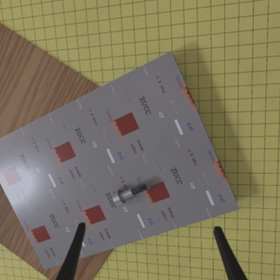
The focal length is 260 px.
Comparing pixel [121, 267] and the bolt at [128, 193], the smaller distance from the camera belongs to the bolt at [128, 193].
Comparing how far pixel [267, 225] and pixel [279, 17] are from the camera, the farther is pixel [267, 225].
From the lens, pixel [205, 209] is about 26 centimeters away.
